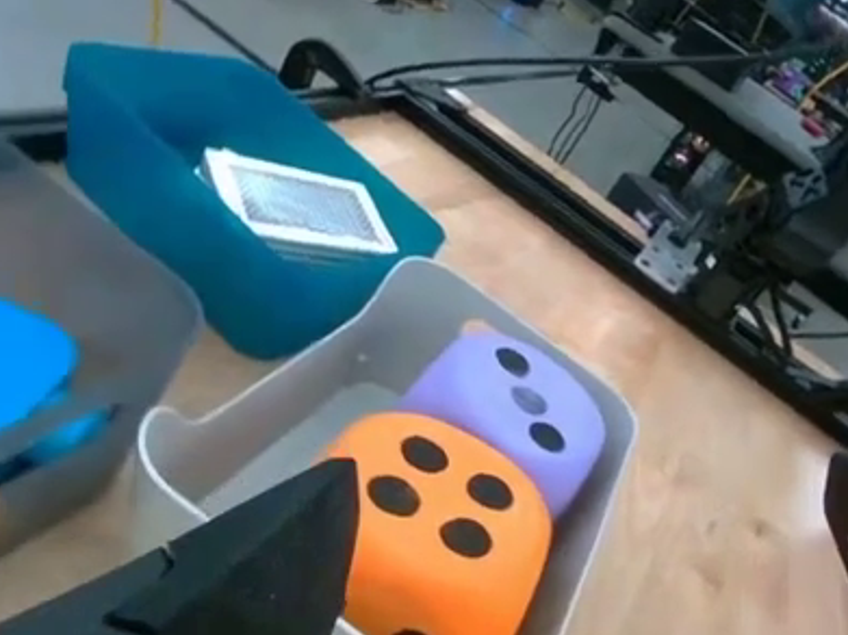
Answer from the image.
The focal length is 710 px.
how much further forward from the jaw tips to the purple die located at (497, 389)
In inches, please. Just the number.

6.8

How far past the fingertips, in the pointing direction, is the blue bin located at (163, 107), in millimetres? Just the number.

338

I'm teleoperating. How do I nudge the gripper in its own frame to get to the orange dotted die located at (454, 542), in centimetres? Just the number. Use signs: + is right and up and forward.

(-3.2, -7.0, 8.4)

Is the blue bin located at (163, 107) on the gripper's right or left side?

left

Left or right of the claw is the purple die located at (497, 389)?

left

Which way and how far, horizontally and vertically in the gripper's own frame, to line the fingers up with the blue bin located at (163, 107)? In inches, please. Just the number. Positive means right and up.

(-8.8, 2.1)

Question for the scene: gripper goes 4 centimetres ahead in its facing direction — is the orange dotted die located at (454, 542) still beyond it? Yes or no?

Yes.

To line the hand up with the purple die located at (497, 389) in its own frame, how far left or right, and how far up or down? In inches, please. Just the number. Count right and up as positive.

(-0.9, -2.2)

